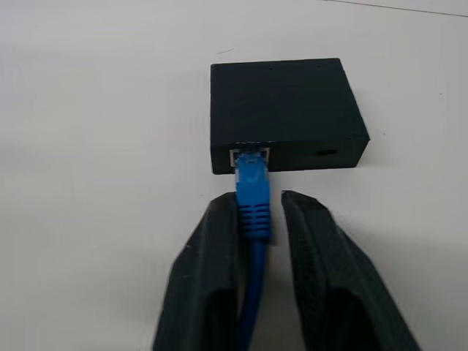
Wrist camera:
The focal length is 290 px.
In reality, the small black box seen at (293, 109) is 0.053m wide.
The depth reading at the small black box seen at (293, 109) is 0.104m.
